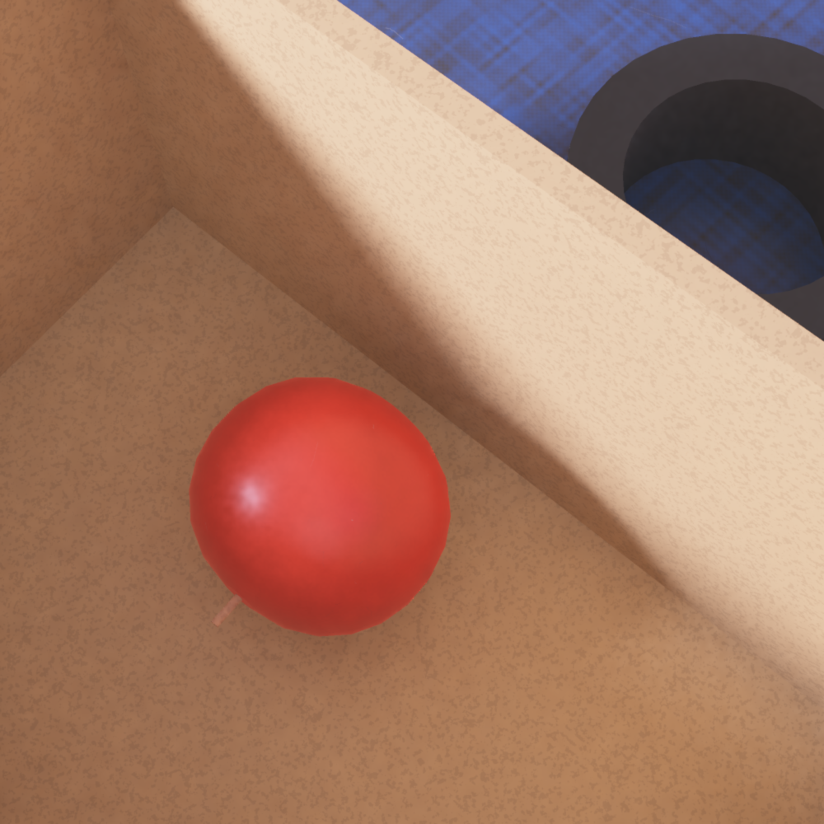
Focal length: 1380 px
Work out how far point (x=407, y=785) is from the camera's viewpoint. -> Around 40.5 centimetres.
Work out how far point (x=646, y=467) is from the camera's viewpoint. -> Around 36.2 centimetres.
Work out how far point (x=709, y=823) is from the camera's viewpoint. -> Around 40.1 centimetres.
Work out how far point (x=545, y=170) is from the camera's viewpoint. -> Around 28.7 centimetres.
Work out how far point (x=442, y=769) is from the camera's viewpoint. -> Around 40.6 centimetres.
